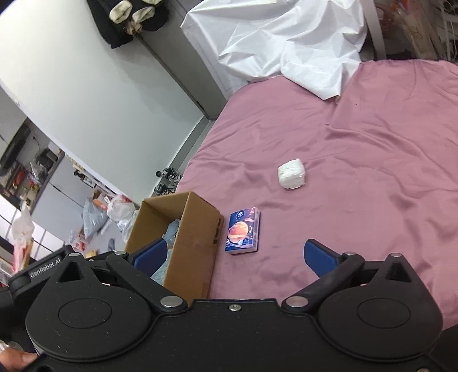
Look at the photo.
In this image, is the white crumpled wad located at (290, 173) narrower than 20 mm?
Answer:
no
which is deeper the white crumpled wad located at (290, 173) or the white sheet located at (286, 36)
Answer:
the white sheet
